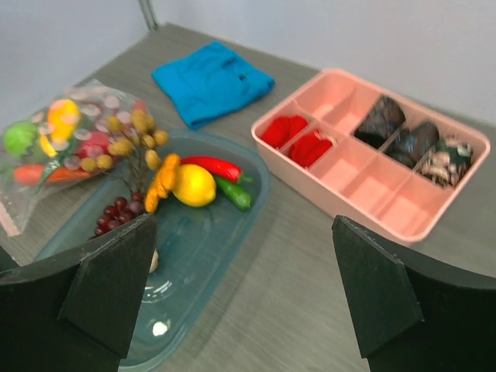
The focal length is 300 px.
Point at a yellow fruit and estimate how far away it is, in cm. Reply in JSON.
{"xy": [194, 190], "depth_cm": 48.1}
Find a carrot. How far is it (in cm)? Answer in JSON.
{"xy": [26, 174], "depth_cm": 51.9}
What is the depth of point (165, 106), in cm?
69.2
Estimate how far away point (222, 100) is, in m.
0.66
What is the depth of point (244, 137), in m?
0.61
